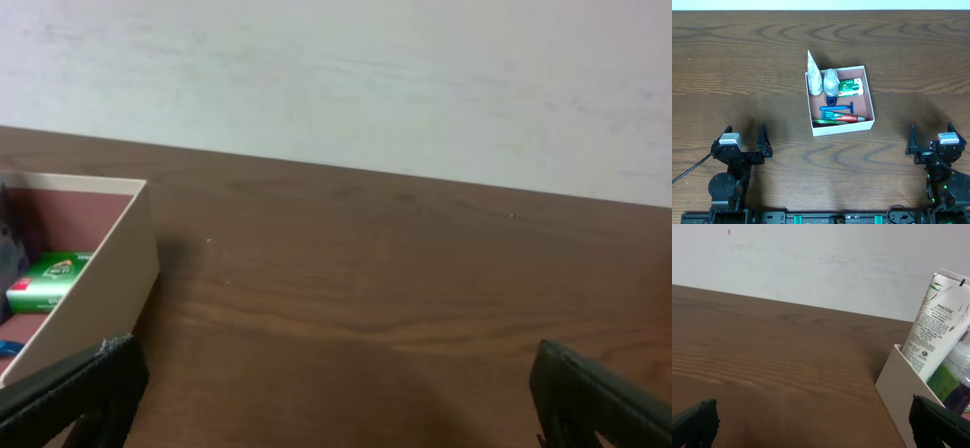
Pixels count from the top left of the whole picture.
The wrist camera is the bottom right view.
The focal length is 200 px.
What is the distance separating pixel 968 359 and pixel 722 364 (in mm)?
363

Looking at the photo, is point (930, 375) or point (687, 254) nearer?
point (930, 375)

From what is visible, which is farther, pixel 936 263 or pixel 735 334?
pixel 936 263

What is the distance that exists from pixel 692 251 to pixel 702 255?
2.8cm

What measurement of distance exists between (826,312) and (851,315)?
0.078 m

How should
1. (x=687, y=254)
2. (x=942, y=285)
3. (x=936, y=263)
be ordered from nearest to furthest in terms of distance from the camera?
(x=942, y=285) → (x=687, y=254) → (x=936, y=263)

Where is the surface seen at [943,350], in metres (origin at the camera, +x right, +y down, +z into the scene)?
(0.158, 0.019, 0.268)

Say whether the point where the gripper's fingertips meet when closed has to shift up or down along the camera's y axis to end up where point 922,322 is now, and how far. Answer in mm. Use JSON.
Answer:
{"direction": "up", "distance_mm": 52}

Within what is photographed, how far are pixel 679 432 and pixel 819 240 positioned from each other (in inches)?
21.25

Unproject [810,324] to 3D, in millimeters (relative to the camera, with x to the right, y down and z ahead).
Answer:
(-28, -29, 517)

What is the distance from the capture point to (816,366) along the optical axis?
38.1cm

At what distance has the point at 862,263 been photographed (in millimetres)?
561

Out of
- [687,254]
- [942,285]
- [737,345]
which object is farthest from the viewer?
[687,254]

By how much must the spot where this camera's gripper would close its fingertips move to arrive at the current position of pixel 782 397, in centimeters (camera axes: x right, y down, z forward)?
(-5.2, 5.9, 20.7)

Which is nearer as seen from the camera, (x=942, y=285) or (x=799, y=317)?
(x=942, y=285)

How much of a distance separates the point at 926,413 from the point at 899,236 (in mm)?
560

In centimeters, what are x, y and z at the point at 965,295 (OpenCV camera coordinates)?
(16.8, -4.7, 24.2)

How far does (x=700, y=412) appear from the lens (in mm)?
78

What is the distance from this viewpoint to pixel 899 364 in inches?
11.88

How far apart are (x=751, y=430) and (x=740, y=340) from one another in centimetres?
20.5

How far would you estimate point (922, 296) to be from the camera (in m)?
0.621

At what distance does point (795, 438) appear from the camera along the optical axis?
25.2 centimetres

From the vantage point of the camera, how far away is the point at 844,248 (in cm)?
53.8

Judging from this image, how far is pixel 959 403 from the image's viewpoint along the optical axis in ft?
0.923

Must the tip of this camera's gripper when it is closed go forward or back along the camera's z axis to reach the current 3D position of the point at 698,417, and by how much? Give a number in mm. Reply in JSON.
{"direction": "back", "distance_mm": 18}

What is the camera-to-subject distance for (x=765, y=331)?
0.449m

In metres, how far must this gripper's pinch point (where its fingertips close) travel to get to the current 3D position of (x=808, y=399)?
0.224
